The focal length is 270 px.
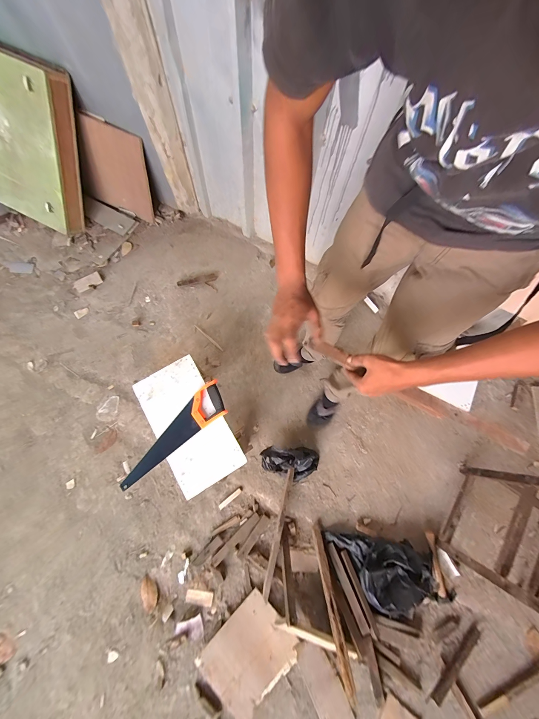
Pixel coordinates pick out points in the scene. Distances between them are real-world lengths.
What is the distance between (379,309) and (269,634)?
137.7 centimetres

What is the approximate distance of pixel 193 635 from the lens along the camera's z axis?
96.6 cm

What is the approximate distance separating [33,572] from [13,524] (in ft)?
0.632

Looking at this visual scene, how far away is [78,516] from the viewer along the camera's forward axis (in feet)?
3.481

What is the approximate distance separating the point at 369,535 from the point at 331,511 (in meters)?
0.155

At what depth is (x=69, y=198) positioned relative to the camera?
1.231 metres

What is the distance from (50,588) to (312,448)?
3.608ft

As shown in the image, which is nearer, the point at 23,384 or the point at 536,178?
the point at 536,178

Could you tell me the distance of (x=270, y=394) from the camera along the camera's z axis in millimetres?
1223

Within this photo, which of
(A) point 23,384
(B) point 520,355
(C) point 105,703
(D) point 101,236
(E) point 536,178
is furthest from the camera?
(D) point 101,236

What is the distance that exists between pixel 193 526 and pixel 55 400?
31.36 inches

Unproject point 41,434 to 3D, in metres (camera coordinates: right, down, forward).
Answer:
(-0.946, 0.313, 1.134)

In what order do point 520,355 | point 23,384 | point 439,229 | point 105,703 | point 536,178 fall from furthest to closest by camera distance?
point 23,384, point 105,703, point 439,229, point 520,355, point 536,178

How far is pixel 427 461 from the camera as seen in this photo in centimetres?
115.3

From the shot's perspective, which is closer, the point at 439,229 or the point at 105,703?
the point at 439,229

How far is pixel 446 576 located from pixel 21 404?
185.2 centimetres

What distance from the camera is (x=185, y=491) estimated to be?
2.824 feet

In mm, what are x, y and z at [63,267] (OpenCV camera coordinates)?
(-1001, -448, 1325)

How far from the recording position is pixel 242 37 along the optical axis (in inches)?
28.25

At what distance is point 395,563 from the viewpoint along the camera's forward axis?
976mm

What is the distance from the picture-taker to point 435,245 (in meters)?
0.462

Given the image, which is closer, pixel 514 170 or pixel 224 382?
pixel 514 170

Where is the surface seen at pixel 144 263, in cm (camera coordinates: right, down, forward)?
(-62.9, -48.1, 137.2)
